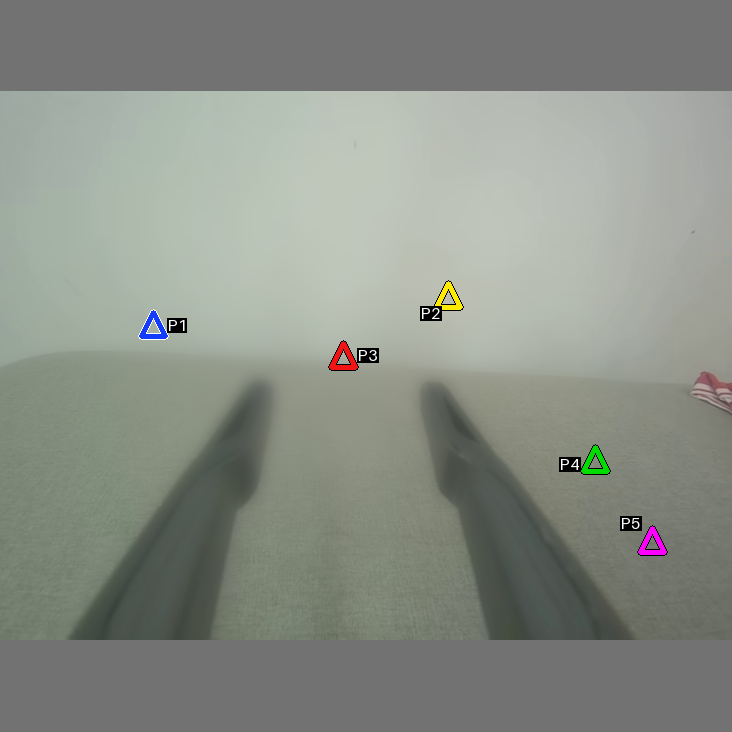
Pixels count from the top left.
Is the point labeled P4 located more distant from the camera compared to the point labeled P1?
No

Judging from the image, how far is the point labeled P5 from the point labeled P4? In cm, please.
Looks like 8.2 centimetres.

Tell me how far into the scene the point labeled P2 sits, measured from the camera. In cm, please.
Estimated at 61.9 centimetres.

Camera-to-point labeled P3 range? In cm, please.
Looks like 63.3 centimetres.

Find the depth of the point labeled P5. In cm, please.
About 25.3 centimetres.

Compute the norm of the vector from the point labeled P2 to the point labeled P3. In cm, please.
Estimated: 19.8 centimetres.

